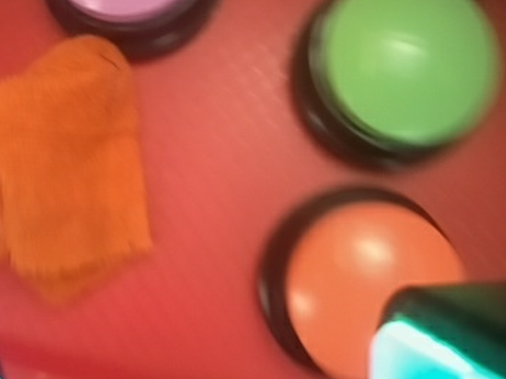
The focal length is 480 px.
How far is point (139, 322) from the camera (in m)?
0.217
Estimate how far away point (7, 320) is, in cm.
21.9
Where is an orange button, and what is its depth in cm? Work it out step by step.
Location: (369, 249)
Endpoints: (303, 345), (419, 214)
Size in pixels = sqrt((419 - 303)^2 + (345 - 214)^2) = 175 px
Real size ≈ 7.0 cm
Distance from the camera = focal length * real size / size in pixels = 480 * 7.0 / 175 = 19.2 cm
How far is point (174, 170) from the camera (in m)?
0.220
